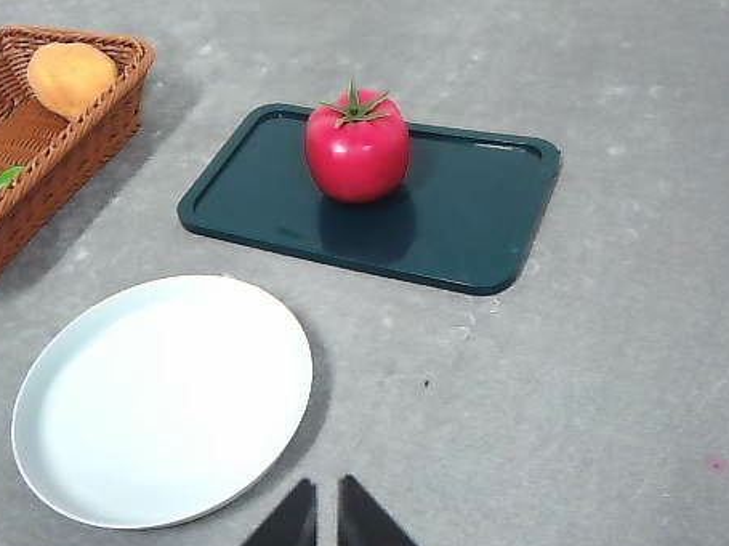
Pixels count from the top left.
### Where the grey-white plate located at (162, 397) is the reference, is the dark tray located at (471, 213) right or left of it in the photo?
Right

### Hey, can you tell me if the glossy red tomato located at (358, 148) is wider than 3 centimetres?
Yes

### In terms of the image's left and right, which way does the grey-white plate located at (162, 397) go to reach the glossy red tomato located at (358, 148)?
Right

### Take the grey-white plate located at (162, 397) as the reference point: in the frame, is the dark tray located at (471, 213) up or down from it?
Up

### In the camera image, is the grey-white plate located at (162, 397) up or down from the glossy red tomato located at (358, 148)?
Down

